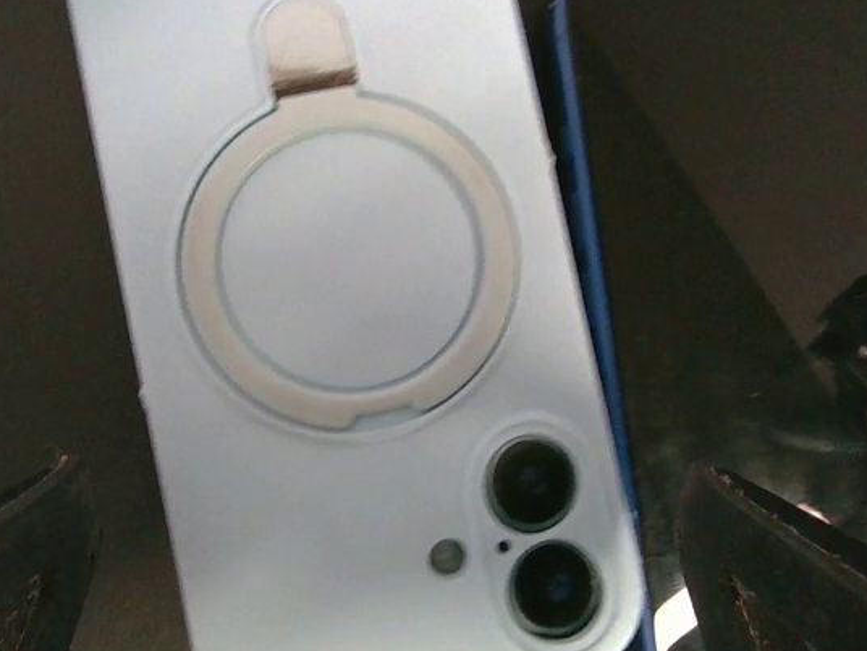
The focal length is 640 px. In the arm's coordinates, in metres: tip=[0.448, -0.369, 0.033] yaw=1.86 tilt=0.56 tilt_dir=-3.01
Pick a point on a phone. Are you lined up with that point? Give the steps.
Phone: at (728, 67)
Spot straight below the gripper: (383, 493)
Gap right in the image ≈ 0.066 m
Gap up in the image ≈ 0.076 m
Image right, in the arm's axes = (cos(yaw), sin(yaw)) = (cos(1.86), sin(1.86)) = (-0.285, 0.958)
Image up, in the arm's axes = (-sin(yaw), cos(yaw)) = (-0.958, -0.285)
Move = gap right * image right + gap up * image up = 0.066 * (-0.285, 0.958) + 0.076 * (-0.958, -0.285) = (-0.092, 0.042) m
New position = tip + move = (0.448, -0.369) + (-0.092, 0.042) = (0.356, -0.327) m
Distance to move = sqrt((-0.092)^2 + 0.042^2) = 0.101 m
Lined up (within 0.02 m)? 0.101 >= 0.02, so no
